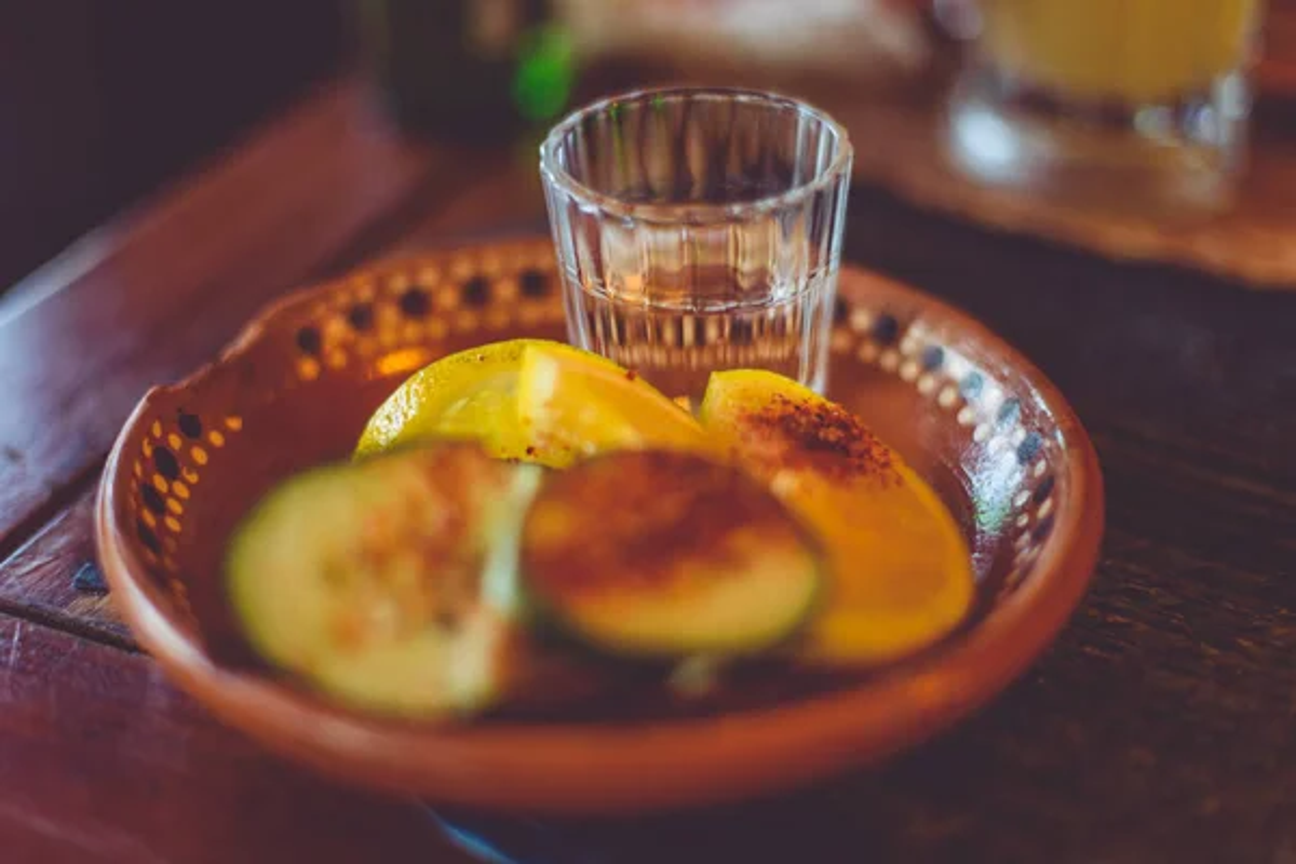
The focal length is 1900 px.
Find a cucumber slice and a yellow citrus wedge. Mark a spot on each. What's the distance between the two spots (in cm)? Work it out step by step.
Cucumber slice: at (387, 579), depth ≈ 26.5 cm
Yellow citrus wedge: at (849, 517), depth ≈ 28.8 cm
Difference in the image plane ≈ 6.8 cm
Depth difference = 28.8 - 26.5 = 2.3 cm
Straight-line distance = √(difference in the image plane² + depth difference²) = √(6.8² + 2.3²) = 7.2 cm
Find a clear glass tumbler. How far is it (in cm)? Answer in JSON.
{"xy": [698, 232], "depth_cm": 33.1}
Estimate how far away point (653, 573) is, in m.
0.260
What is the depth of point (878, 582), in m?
0.278
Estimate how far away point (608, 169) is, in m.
0.373
